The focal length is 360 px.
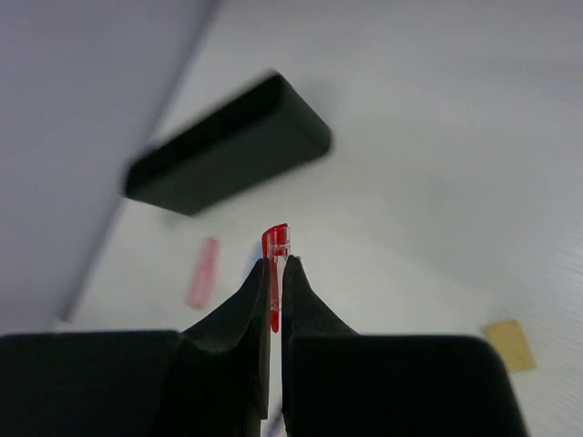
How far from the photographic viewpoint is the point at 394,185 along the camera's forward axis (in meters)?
0.343

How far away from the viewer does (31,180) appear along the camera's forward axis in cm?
52.1

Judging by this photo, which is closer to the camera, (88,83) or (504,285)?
(504,285)

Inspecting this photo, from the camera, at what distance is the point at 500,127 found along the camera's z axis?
0.999ft

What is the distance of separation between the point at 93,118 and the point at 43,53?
0.103m

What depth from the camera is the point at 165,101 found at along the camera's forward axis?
0.630 metres

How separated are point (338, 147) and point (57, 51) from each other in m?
0.421

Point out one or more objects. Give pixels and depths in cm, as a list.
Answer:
- small red pen cap (279, 242): 14.4 cm

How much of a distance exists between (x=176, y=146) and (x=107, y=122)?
9.59 inches

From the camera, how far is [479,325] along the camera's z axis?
0.269 meters

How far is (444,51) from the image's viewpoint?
0.357 metres

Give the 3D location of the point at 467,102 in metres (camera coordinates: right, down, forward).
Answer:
(0.160, -0.109, 0.327)

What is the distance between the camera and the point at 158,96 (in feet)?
2.030

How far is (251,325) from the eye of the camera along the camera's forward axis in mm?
81

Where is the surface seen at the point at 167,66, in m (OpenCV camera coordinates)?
(-0.217, -0.265, 0.614)

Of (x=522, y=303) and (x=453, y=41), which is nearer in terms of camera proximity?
(x=522, y=303)

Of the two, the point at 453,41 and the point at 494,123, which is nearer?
the point at 494,123

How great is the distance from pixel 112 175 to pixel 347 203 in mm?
435
